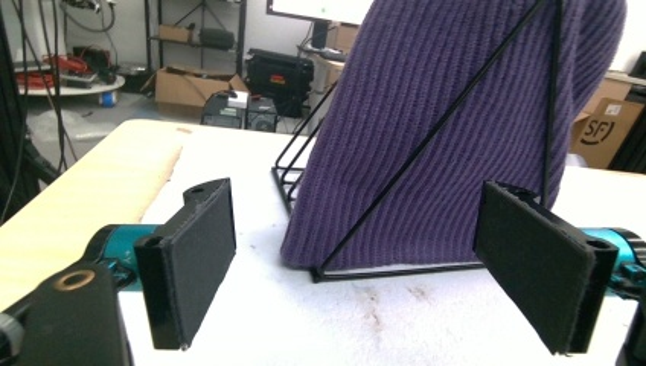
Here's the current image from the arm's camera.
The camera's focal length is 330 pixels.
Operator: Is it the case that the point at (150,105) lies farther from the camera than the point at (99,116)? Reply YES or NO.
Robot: YES
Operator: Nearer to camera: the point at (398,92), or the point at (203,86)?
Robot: the point at (398,92)
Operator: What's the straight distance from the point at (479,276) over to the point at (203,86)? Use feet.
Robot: about 8.0 ft
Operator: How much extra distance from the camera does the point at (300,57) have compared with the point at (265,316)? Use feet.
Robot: about 8.1 ft
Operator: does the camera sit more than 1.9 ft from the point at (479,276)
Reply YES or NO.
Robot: NO
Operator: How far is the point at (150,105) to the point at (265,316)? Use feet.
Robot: about 9.2 ft
